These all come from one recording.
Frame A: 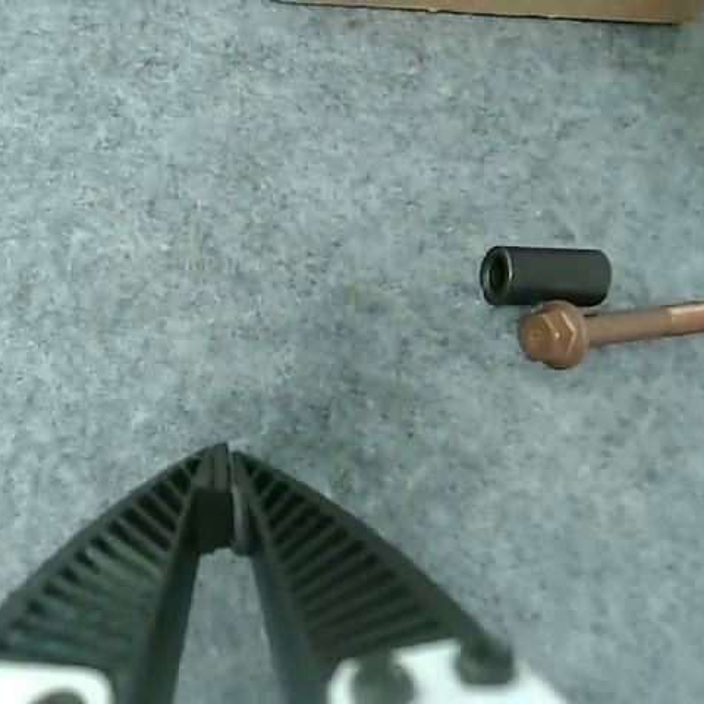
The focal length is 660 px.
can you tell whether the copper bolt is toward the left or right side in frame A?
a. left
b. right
b. right
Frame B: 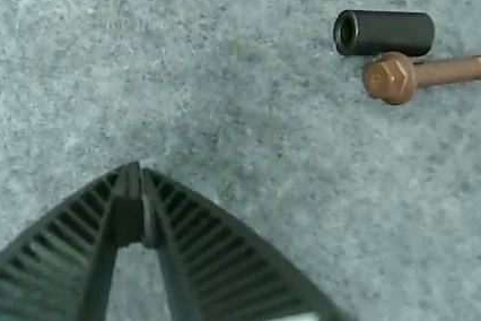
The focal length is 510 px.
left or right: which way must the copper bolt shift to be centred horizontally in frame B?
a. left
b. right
a. left
